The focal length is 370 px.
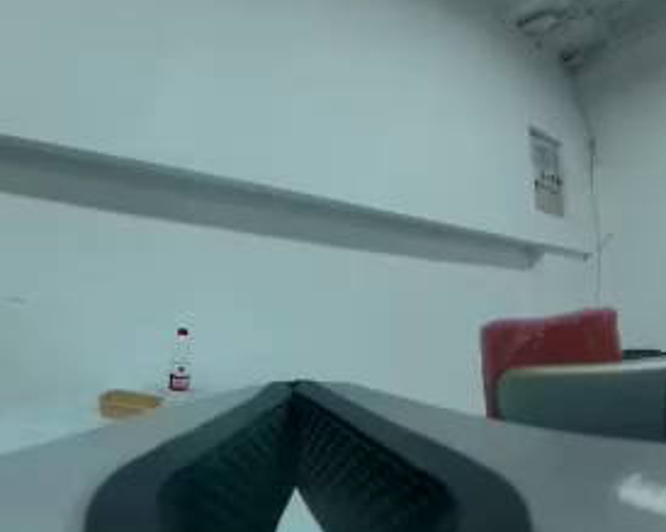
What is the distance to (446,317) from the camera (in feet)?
6.463

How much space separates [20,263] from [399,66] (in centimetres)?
182.0

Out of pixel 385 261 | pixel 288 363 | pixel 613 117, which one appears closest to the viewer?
pixel 288 363

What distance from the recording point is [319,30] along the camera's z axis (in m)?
1.397

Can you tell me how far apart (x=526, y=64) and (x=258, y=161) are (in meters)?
2.299

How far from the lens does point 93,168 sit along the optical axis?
42.47 inches

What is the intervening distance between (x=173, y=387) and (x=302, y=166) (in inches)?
35.37

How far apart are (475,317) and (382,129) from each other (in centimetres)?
120.3

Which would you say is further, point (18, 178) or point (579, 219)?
point (579, 219)

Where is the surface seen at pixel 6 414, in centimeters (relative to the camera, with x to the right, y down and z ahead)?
(-76.9, 39.6, 67.0)

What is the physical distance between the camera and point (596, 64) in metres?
2.596

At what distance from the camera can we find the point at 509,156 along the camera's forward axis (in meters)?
2.088

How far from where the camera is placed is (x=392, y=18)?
5.362ft

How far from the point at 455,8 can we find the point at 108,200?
2257 millimetres

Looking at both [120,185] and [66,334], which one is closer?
[66,334]

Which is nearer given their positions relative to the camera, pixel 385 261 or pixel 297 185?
pixel 297 185

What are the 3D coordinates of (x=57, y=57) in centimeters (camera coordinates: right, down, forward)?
(-88.6, -66.3, 86.1)

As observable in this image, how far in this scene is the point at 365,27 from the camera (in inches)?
60.42

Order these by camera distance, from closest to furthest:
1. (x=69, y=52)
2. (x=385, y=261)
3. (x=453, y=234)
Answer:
(x=69, y=52) → (x=385, y=261) → (x=453, y=234)

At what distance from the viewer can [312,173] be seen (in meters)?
1.365

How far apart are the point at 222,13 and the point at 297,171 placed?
0.701 meters

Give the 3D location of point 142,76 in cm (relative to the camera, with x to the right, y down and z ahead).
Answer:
(-63.4, -63.2, 101.9)

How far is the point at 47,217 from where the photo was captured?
1001 mm
